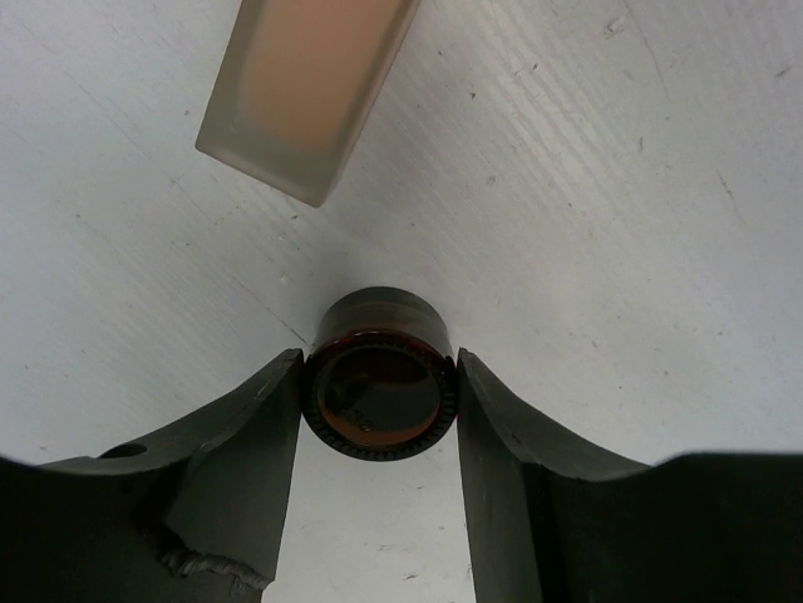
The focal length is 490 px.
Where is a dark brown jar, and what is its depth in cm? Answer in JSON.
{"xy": [378, 396], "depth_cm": 13.2}
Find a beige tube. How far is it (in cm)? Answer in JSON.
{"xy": [305, 68], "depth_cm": 10.3}
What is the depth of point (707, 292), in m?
0.16
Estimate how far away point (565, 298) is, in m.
0.16
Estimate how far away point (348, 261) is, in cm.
15.5
